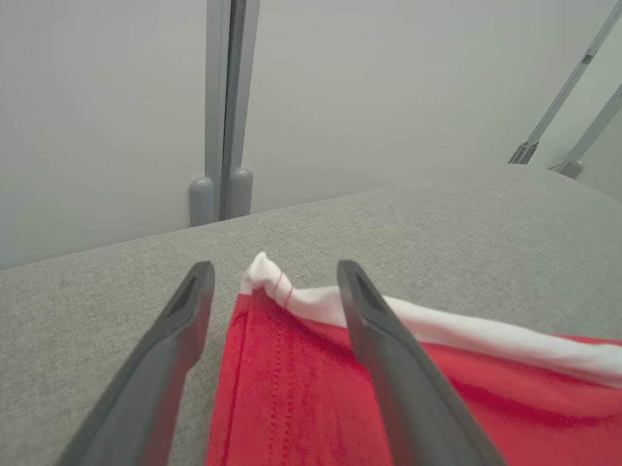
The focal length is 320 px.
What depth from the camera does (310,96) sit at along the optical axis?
50.7 cm

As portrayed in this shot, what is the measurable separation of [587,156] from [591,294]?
98.1cm

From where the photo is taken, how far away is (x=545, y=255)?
0.27 meters

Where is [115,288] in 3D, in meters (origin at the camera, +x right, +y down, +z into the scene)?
(-0.099, 0.028, 0.152)

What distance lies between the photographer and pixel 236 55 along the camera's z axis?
41.0 cm

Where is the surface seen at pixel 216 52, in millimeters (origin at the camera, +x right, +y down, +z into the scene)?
(-115, -222, 386)

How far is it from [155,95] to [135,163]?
0.09 m

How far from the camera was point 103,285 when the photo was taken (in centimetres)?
15.2

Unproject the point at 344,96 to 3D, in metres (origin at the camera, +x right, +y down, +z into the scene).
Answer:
(0.055, -0.227, 0.541)

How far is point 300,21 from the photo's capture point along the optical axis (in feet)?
1.40

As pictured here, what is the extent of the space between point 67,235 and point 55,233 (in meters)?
0.01

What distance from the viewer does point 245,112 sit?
0.47m

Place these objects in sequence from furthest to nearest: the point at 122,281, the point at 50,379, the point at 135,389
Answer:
the point at 122,281, the point at 50,379, the point at 135,389

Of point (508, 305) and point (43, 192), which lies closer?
point (508, 305)

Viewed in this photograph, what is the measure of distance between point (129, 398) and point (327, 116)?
0.55m

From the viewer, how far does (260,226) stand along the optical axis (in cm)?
22.5

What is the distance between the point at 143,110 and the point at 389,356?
409 millimetres

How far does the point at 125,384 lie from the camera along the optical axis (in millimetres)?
60

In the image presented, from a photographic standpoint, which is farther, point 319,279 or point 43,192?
point 43,192

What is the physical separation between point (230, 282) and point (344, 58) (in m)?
0.45

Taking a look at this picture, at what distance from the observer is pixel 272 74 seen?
17.77 inches

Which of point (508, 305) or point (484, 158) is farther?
point (484, 158)

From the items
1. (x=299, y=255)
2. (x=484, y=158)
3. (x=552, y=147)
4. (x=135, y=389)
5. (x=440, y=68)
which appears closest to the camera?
(x=135, y=389)
